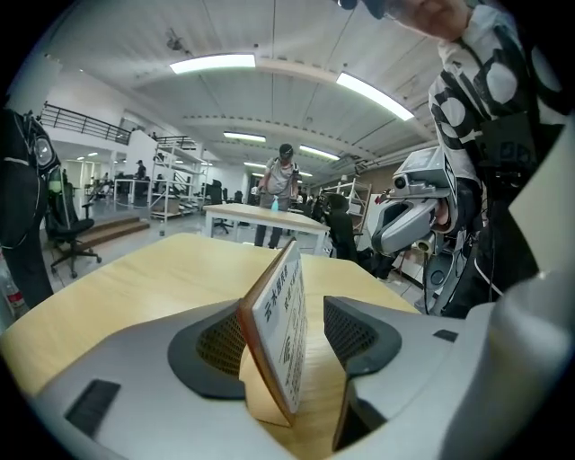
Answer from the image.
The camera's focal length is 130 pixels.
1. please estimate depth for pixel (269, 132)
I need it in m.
3.19
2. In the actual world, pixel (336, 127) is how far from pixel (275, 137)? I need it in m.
1.85
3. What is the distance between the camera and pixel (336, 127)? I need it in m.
2.56
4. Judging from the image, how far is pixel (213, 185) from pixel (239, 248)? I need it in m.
3.04
